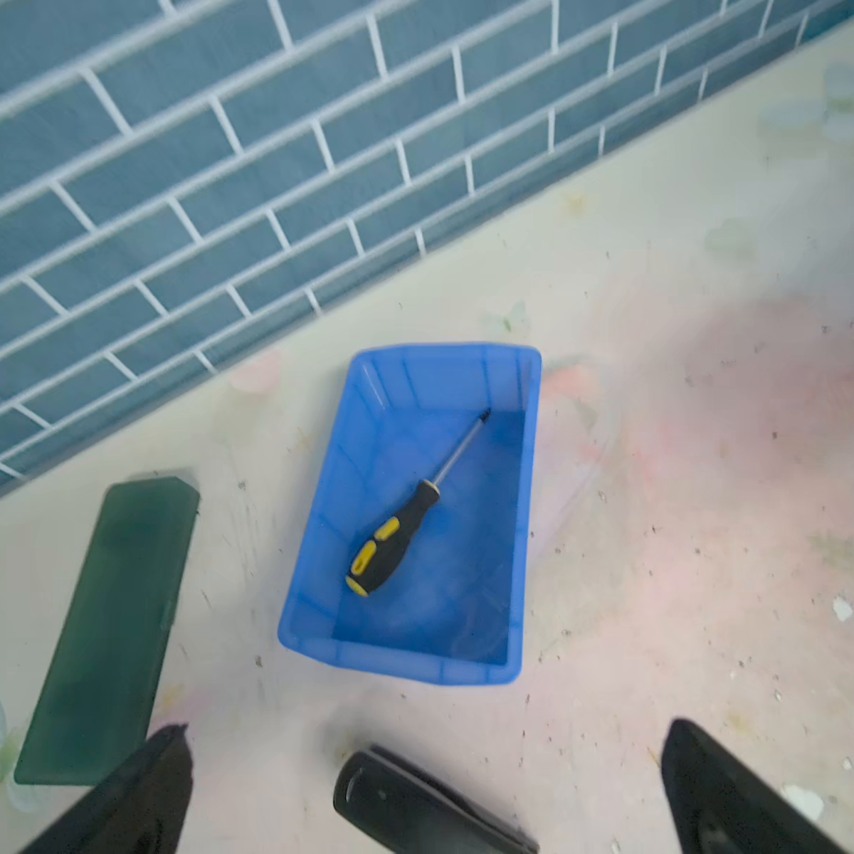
What's the distance from the claw tips to the screwdriver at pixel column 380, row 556? Roughly is fine.
Approx. 22 cm.
How far laterally do the gripper fingers have to travel to be aligned with the blue bin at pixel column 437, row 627? Roughly is fine.
Right 1 cm.
How far is it, along the gripper's heading, from the fingertips to the dark green slab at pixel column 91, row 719? Roughly is fine.
Approx. 14 cm.
Is the gripper going to be short of the blue bin even after moving 30 cm in the direction it points? Write 1 for yes and 0 for no.
0
Say whether the dark green slab is left of the gripper. Write 1 for yes and 0 for no.
1
